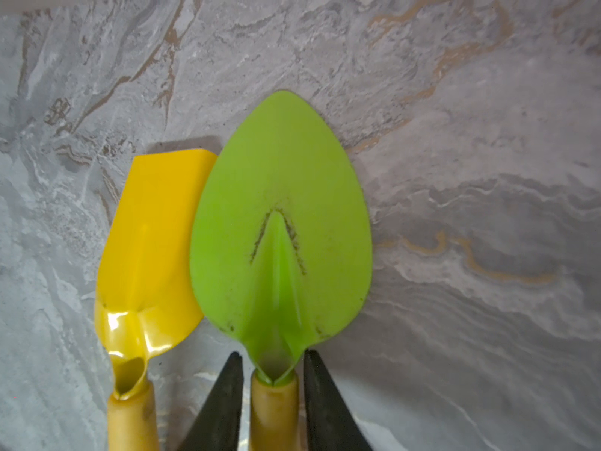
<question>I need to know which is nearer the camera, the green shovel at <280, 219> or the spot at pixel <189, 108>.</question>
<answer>The green shovel at <280, 219>.</answer>
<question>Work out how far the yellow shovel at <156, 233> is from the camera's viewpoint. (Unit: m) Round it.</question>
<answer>0.10 m.</answer>
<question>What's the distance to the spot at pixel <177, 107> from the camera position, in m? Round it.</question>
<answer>0.13 m.</answer>
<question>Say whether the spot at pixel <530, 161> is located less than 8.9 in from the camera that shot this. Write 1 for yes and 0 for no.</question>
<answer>1</answer>
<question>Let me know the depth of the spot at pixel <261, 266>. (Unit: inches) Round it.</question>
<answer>3 in.</answer>
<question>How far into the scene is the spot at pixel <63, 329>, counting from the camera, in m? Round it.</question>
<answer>0.14 m.</answer>
